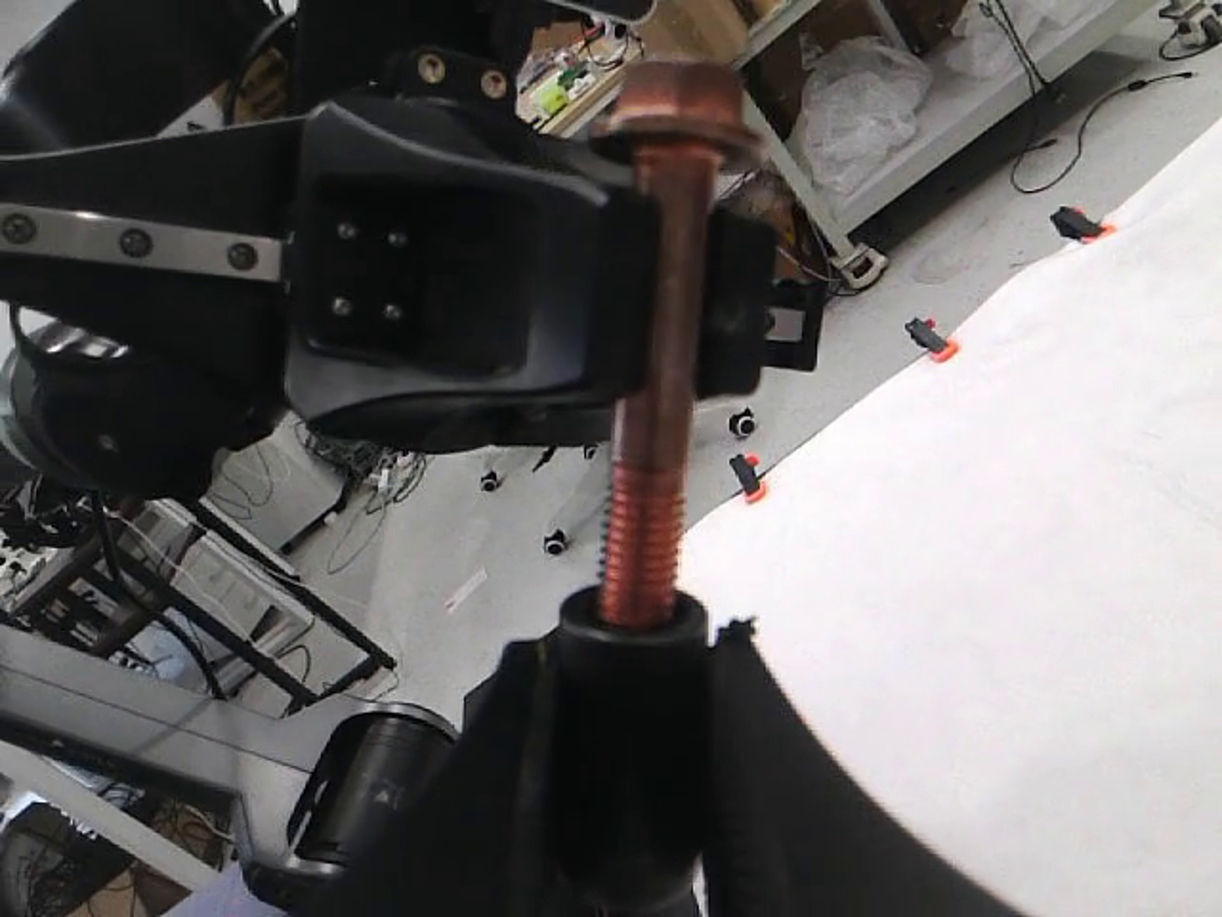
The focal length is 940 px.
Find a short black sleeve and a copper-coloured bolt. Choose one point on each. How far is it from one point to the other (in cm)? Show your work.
Short black sleeve: at (631, 767), depth: about 10.2 cm
Copper-coloured bolt: at (659, 344), depth: about 10.4 cm
Difference across the image: about 4.6 cm
Depth difference = 10.4 - 10.2 = 0.2 cm
Total distance = sqrt(difference across the image^2 + depth difference^2) = sqrt(4.6^2 + 0.2^2) = 4.6 cm
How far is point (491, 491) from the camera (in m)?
3.202
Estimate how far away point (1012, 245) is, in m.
2.158
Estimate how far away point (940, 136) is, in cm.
242.1
